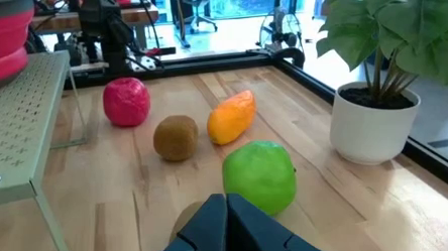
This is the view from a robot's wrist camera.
After rotating the image 180 degrees, would the green ball be shown lower than the small orange fruit at pixel column 232, row 116?
no
Using a heat-style depth colormap where near is light and far is dark, would the small orange fruit at pixel column 232, row 116 or the green ball be the lighter patch? Answer the green ball or the small orange fruit at pixel column 232, row 116.
the green ball
